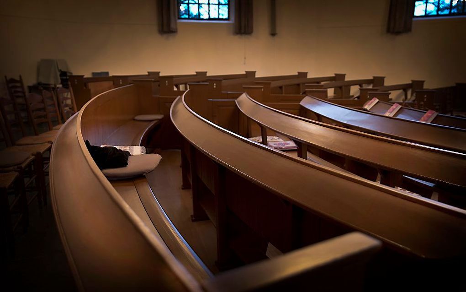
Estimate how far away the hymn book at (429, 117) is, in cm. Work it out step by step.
Edge pixels: (434, 110), (423, 122)
True span ≈ 15.1 cm
Apparent span = √((434 − 423)² + (122 − 110)²) = 16 px
Focal length ≈ 340 px
Depth = focal length × true span ÷ apparent span = 340 × 15.1 ÷ 16 = 320.9 cm
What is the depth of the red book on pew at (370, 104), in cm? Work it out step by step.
Edge pixels: (364, 109), (377, 97)
True span ≈ 21.3 cm
Apparent span = √((377 − 364)² + (109 − 97)²) = 18 px
Depth = focal length × true span ÷ apparent span = 340 × 21.3 ÷ 18 = 402.3 cm
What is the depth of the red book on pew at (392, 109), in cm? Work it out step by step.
Edge pixels: (399, 103), (387, 116)
True span ≈ 19.0 cm
Apparent span = √((399 − 387)² + (116 − 103)²) = 18 px
Depth = focal length × true span ÷ apparent span = 340 × 19.0 ÷ 18 = 358.9 cm
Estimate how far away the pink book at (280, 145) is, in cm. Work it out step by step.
Edge pixels: (268, 145), (295, 144)
True span ≈ 29.7 cm
Apparent span = √((295 − 268)² + (145 − 144)²) = 27 px
Depth = focal length × true span ÷ apparent span = 340 × 29.7 ÷ 27 = 374.0 cm
